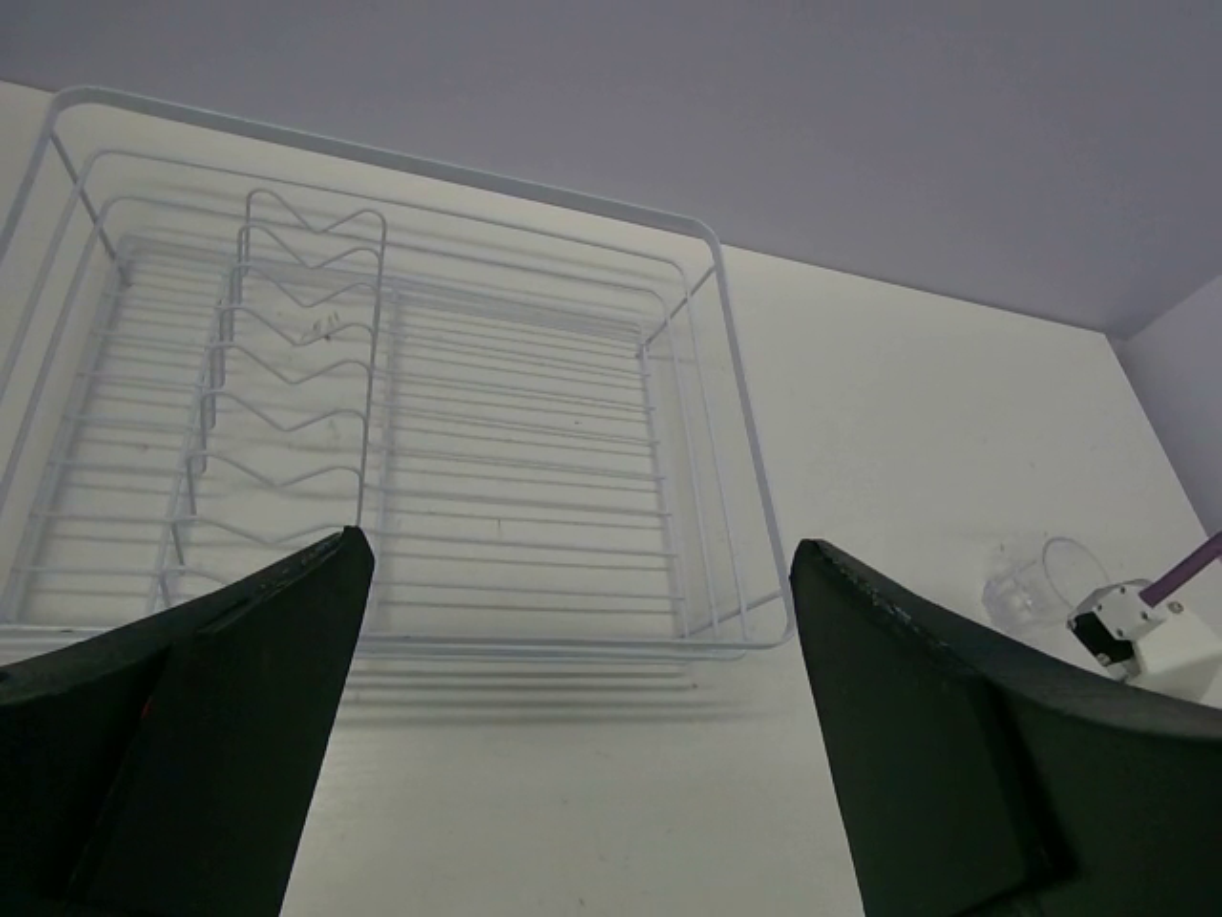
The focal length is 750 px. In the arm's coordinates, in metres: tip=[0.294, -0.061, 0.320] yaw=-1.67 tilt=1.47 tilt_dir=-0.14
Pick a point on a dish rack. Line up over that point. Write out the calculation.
Dish rack: pixel (281, 335)
Where the gripper would land: (396, 795)
Error right in the image ≈ -0.122 m
Error up in the image ≈ 0.279 m
Image right, in the arm's axes = (cos(yaw), sin(yaw)) = (cos(-1.67), sin(-1.67)) = (-0.099, -0.995)
Image up, in the arm's axes = (-sin(yaw), cos(yaw)) = (0.995, -0.099)
Move = error right × image right + error up × image up = -0.122 × (-0.099, -0.995) + 0.279 × (0.995, -0.099) = (0.290, 0.094) m
Goal = tip + move = (0.294, -0.061) + (0.290, 0.094) = (0.584, 0.033) m
Length of the move = √(0.290² + 0.094²) = 0.305 m
Lined up before moving (within 0.02 m)? 0.305 ≥ 0.02, so no
